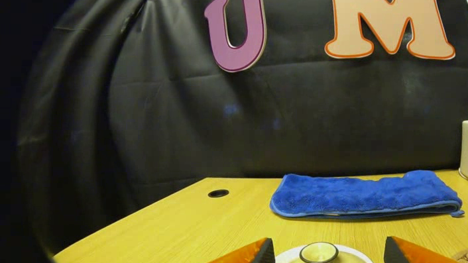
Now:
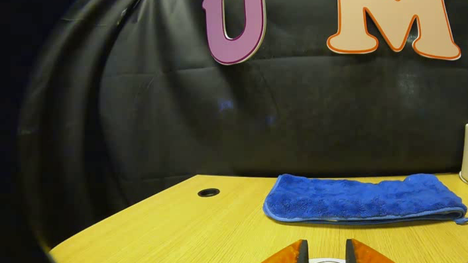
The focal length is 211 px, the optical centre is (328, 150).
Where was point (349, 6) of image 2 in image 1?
[344, 12]
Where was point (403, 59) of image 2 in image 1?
[399, 61]
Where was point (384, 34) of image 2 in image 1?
[379, 37]
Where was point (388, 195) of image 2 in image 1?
[386, 190]
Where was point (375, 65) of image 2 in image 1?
[372, 68]
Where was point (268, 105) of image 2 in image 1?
[272, 109]
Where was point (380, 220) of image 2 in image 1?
[378, 214]
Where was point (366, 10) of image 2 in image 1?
[361, 15]
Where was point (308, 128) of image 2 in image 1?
[311, 130]
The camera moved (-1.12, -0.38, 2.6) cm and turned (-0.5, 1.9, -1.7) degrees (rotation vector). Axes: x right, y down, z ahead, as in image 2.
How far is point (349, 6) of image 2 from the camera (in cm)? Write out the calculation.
Same point in image 1: (344, 12)
Lens distortion: too large to triangulate
Depth by eye ≈ 38.1 cm
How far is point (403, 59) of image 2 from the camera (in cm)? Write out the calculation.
Same point in image 1: (399, 61)
Lens distortion: too large to triangulate
Depth by eye ≈ 41.9 cm
